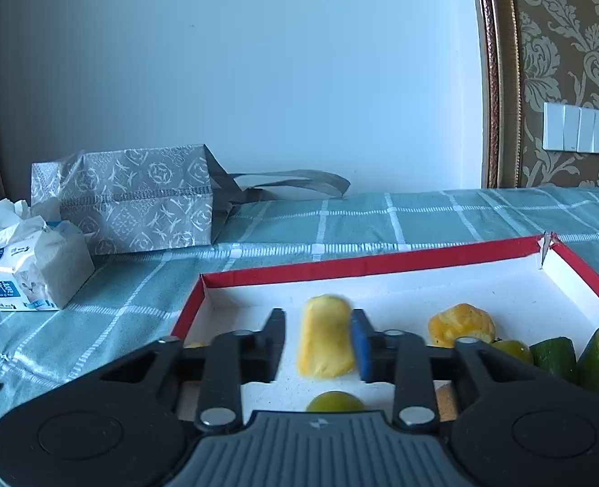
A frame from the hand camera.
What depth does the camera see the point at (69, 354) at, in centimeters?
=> That's 23.1 cm.
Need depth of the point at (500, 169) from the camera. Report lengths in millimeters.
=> The camera is 507 mm from the point at (500, 169).
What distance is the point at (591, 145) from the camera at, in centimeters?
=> Estimated at 45.7 cm.
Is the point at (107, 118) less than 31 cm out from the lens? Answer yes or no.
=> no
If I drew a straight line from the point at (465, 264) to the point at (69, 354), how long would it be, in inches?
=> Roughly 13.8 in.
